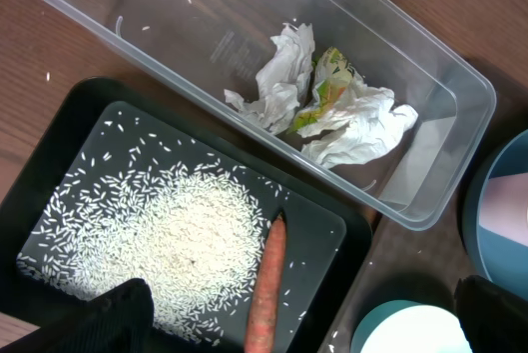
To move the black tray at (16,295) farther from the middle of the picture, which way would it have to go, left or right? left
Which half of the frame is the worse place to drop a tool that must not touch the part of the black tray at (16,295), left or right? left
